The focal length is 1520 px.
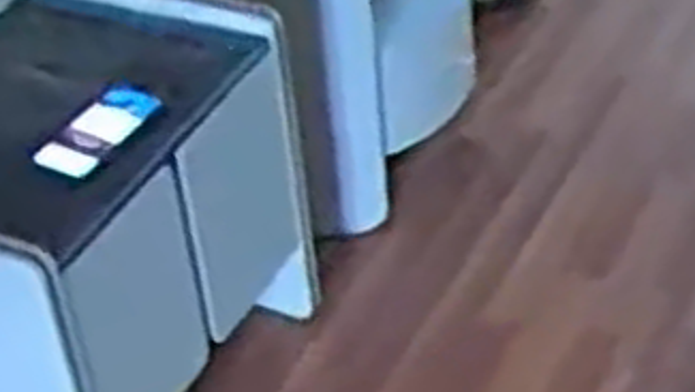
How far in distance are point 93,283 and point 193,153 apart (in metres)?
0.180

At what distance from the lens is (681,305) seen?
6.664ft

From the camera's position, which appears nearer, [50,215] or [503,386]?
[50,215]

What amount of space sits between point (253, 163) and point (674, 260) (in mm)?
642

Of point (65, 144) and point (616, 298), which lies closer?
point (65, 144)

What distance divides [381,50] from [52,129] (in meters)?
0.580

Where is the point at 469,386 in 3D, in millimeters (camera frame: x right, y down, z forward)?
(156, 244, 1943)

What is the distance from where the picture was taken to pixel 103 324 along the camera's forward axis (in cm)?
167.6

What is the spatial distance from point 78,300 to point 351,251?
2.269 feet

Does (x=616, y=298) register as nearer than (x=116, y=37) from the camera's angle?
No

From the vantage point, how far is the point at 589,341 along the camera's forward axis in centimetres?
200.4

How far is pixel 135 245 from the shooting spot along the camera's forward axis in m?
1.645

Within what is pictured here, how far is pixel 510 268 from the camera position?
211.7 cm

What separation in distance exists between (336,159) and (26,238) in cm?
69.7

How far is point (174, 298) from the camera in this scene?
5.588 feet

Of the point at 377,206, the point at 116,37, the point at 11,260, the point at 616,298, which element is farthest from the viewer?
the point at 377,206

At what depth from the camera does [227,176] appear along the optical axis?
5.794ft

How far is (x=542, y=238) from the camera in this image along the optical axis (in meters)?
2.135

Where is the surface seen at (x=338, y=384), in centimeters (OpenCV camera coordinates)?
(-1.1, 24.9, 200.5)

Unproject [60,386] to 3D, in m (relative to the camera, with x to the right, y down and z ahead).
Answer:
(-0.321, 0.213, 1.694)

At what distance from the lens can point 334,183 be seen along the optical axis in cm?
222.7

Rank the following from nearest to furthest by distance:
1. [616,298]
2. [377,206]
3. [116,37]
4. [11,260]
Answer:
1. [11,260]
2. [116,37]
3. [616,298]
4. [377,206]

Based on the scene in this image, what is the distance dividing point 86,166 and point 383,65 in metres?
0.602
